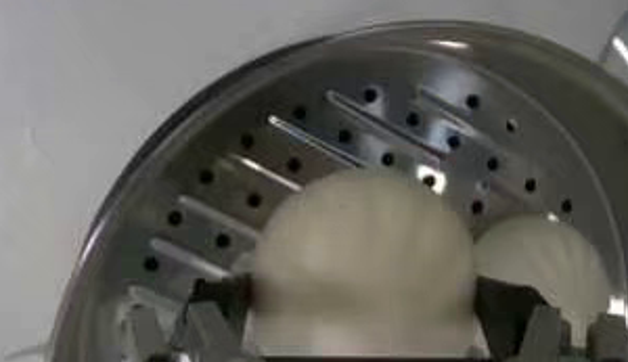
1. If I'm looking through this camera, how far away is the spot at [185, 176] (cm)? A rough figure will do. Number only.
31
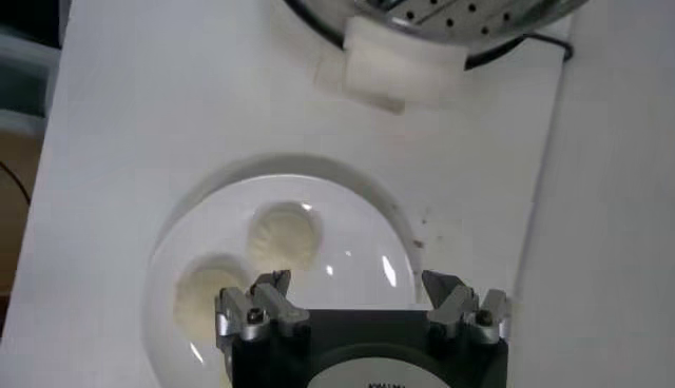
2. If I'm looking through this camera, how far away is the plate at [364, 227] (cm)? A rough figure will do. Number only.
42
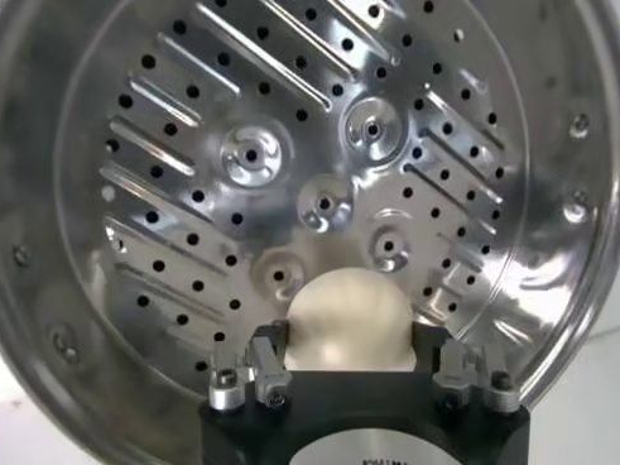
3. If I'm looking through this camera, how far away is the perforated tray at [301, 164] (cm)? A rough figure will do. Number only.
24
